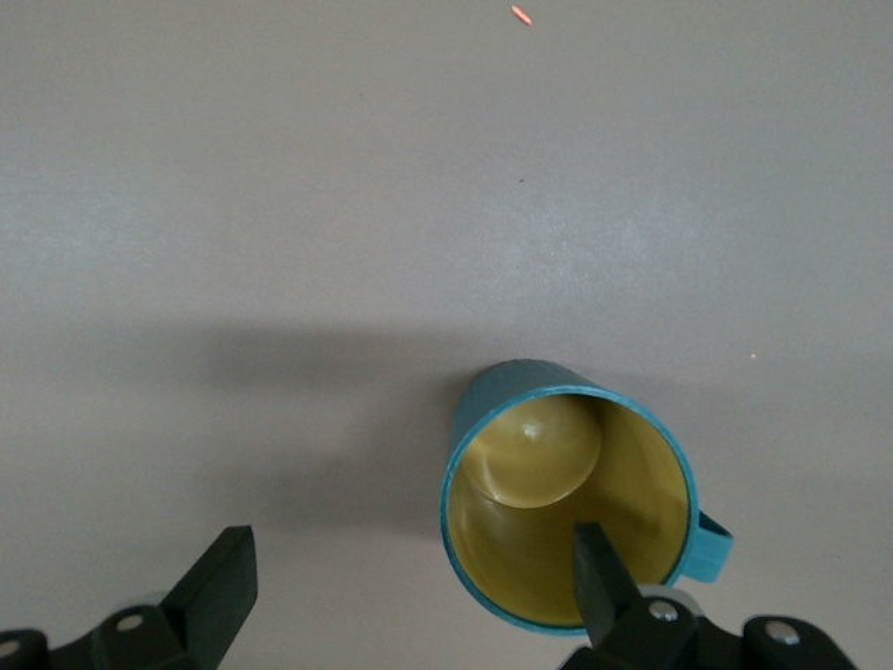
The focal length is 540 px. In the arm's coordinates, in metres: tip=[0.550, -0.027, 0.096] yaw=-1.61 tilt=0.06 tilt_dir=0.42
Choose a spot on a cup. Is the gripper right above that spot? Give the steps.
Cup: at (556, 452)
Where the gripper would land: (430, 452)
Error right in the image ≈ 0.058 m
Error up in the image ≈ 0.001 m
Image right, in the arm's axes = (cos(yaw), sin(yaw)) = (cos(-1.61), sin(-1.61)) = (-0.039, -0.999)
Image up, in the arm's axes = (-sin(yaw), cos(yaw)) = (0.999, -0.039)
Move = error right · image right + error up · image up = 0.058 · (-0.039, -0.999) + 0.001 · (0.999, -0.039) = (-0.001, -0.058) m
Target = tip + move = (0.550, -0.027) + (-0.001, -0.058) = (0.549, -0.085) m
Distance to move = √((-0.001)² + (-0.058)²) = 0.058 m
Lined up (within 0.02 m)? 0.058 ≥ 0.02, so no
